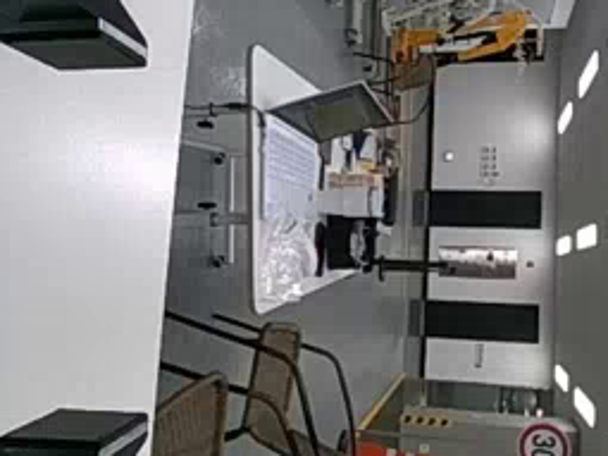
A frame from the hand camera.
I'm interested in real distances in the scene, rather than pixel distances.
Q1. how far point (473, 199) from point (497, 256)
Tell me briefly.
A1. Roughly 1.2 m in a straight line.

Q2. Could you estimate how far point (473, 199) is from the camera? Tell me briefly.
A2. I'd estimate 10.0 m.

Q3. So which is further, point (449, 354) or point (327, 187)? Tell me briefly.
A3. Point (449, 354), I'd say.

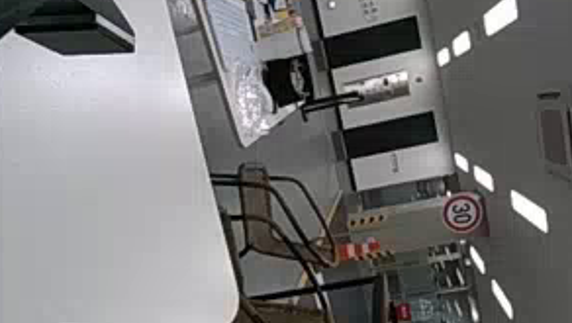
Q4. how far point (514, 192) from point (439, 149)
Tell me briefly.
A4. Roughly 4.5 m in a straight line.

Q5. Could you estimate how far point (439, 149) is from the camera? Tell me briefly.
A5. I'd estimate 10.0 m.

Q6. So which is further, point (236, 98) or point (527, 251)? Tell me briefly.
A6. Point (527, 251), I'd say.

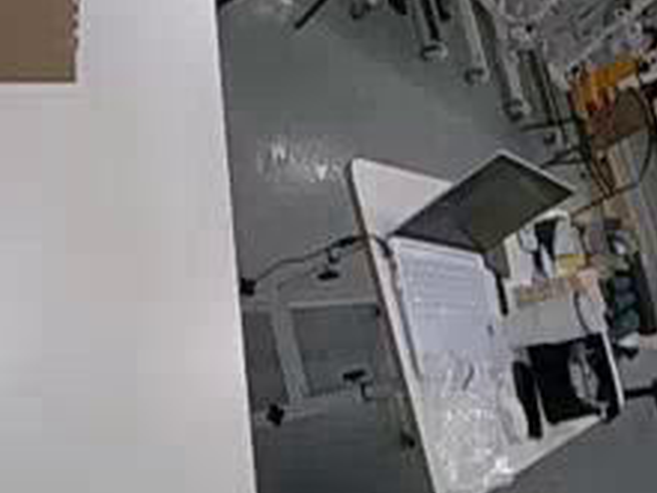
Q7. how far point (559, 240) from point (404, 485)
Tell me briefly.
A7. Roughly 1.0 m in a straight line.

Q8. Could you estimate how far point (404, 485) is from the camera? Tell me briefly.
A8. I'd estimate 2.2 m.

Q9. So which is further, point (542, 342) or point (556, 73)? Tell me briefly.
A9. Point (556, 73), I'd say.

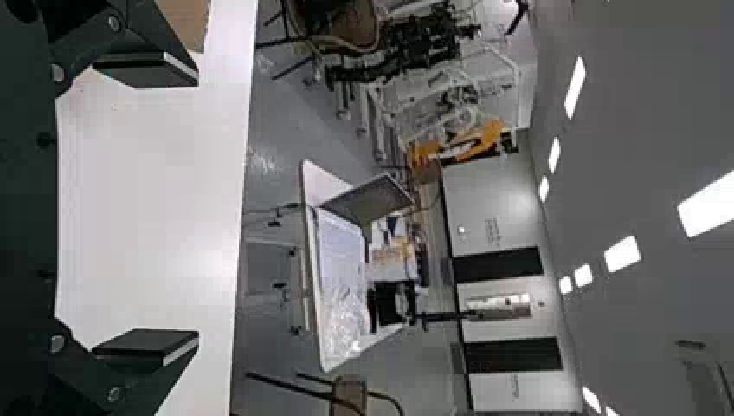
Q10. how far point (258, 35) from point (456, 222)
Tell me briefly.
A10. Roughly 8.6 m in a straight line.

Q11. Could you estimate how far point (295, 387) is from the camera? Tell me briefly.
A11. I'd estimate 1.6 m.

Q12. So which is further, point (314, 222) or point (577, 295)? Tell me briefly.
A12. Point (577, 295), I'd say.

